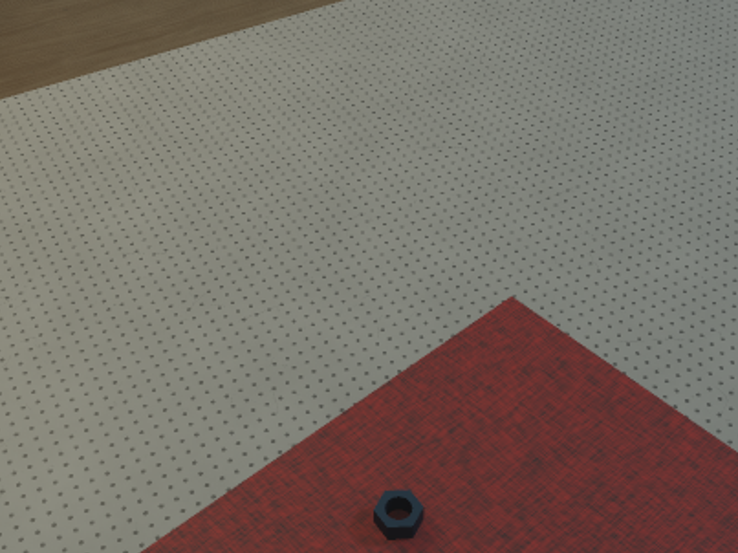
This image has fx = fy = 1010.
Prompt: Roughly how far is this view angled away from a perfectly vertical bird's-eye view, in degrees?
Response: 47

